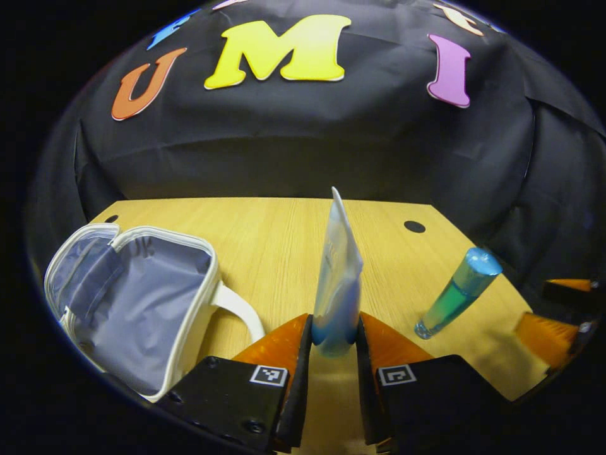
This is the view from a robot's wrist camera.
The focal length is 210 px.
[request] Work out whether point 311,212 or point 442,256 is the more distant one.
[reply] Point 311,212.
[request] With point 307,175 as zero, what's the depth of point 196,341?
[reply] Around -0.312 meters.
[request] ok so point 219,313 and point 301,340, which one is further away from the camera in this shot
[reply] Point 219,313.
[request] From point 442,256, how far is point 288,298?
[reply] Around 0.296 meters.
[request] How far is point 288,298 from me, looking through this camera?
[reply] Around 0.246 meters.
